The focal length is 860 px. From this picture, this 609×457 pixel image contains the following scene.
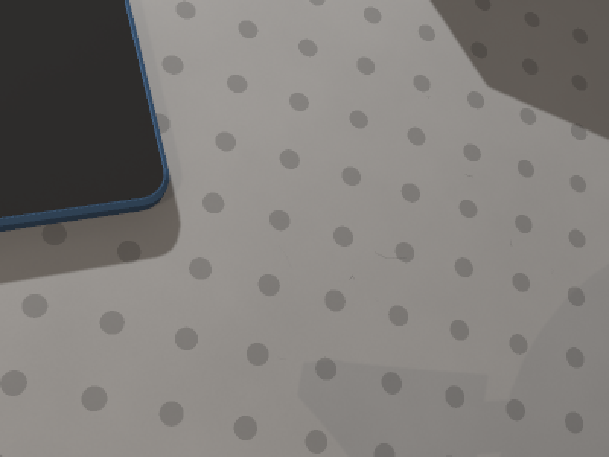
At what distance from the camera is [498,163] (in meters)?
0.310

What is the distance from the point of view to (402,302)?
0.919 ft

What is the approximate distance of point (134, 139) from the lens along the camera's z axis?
0.260 meters

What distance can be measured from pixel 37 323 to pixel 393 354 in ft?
0.356

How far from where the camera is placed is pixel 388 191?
29.2 centimetres

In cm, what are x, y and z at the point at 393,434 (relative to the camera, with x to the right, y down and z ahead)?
(2.7, 6.3, 26.5)

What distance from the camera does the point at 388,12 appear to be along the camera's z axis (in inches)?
12.46

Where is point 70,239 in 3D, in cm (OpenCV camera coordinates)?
(-6.8, 0.3, 25.2)

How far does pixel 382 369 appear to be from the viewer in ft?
0.888

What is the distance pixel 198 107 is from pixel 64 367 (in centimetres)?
9.3

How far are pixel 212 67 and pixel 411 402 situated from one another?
126 millimetres

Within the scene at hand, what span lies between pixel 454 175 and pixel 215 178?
86 mm

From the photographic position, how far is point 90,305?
24.8 centimetres

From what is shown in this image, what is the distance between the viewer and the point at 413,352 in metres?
0.276

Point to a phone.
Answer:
[20, 81]
